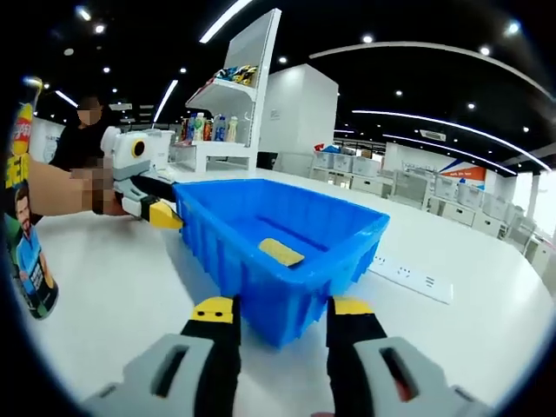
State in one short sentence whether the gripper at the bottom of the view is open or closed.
The gripper is open.
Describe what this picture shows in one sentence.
A gripper with yellow-tipped jaws faces an open blue plastic bin holding a small yellowish item on a white table, with another gripper, a bottle and shelves around it in a bright room.
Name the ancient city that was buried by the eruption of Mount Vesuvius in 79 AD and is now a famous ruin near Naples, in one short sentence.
The city was Pompeii.
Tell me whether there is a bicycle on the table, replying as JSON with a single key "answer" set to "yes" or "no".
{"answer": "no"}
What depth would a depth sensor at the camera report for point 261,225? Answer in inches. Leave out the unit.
11.6
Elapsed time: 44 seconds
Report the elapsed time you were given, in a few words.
44 seconds
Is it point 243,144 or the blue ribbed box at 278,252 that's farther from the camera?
point 243,144
